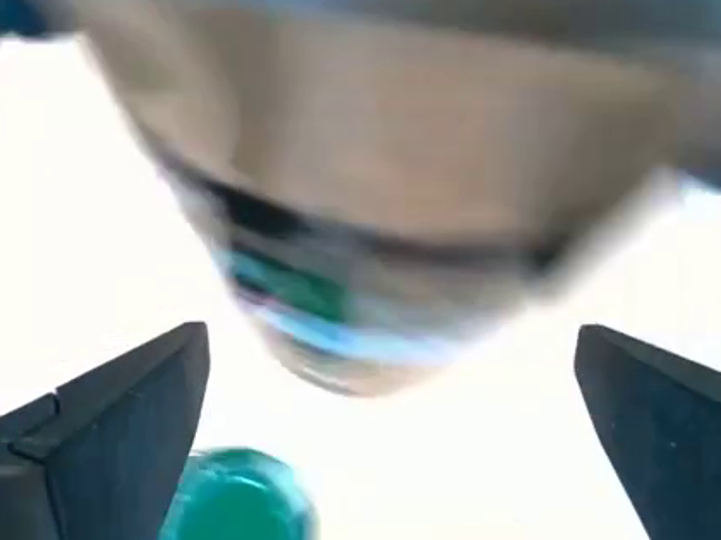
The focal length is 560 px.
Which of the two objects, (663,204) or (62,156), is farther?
(663,204)

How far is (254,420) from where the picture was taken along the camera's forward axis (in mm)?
261

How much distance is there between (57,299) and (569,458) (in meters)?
0.269

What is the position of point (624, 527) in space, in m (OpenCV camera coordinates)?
(0.136, 0.133, 0.295)

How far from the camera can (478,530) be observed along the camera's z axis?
0.273 m

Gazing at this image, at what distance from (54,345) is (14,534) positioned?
222mm

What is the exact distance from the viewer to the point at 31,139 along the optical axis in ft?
0.910

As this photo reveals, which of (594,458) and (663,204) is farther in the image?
(663,204)

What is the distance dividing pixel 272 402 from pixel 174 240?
94 millimetres

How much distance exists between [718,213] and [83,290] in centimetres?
40.4

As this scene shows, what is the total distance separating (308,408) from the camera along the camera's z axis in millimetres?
270

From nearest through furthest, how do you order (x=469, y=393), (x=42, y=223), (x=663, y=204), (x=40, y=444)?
(x=40, y=444) < (x=42, y=223) < (x=469, y=393) < (x=663, y=204)

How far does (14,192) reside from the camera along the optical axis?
266mm

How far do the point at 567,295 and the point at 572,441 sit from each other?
8.3 centimetres

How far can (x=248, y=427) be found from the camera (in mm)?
259

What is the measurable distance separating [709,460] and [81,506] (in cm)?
7.9

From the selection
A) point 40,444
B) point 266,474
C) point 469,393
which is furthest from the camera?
point 469,393

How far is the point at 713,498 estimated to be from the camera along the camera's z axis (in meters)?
0.075

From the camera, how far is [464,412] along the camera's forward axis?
29.2 cm

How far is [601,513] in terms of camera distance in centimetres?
29.3

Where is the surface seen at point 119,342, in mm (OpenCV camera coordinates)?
(-112, 33, 256)

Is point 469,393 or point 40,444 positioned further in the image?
point 469,393

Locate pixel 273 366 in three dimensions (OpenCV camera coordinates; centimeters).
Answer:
(-4.2, 4.7, 27.2)
